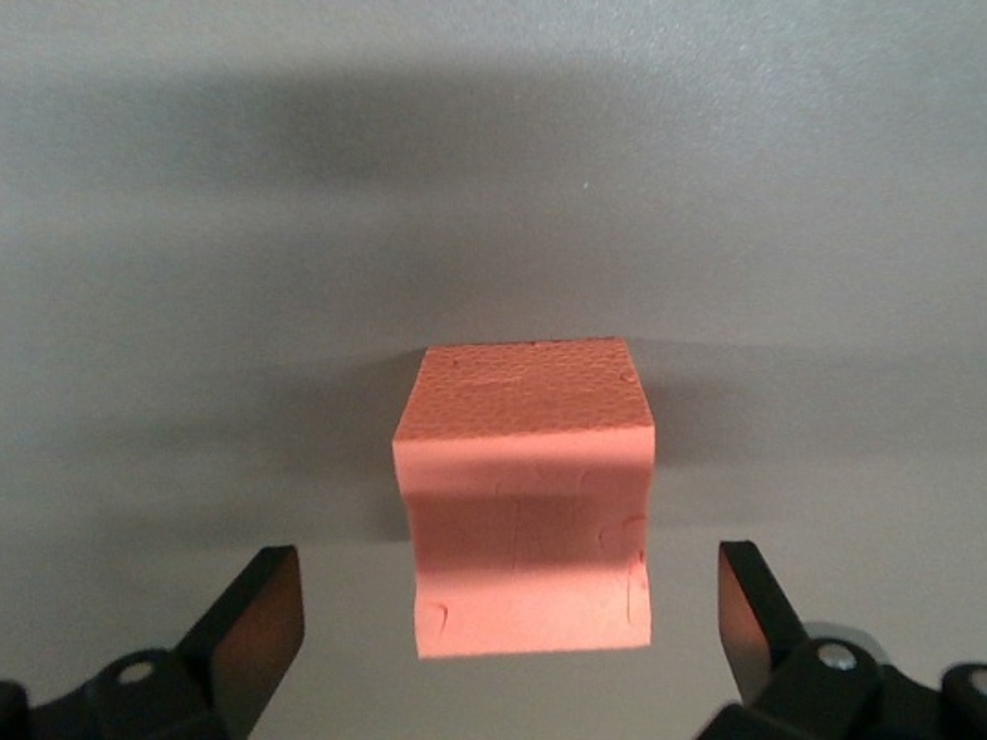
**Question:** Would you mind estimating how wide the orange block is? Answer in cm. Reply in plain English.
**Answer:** A grasp on the orange block requires a jaw opening of about 5.7 cm.

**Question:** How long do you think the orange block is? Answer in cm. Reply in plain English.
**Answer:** Along its longest axis, the orange block measures 8.3 cm.

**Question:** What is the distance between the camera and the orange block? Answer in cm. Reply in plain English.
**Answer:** The orange block has a depth from the camera of 16.2 cm.

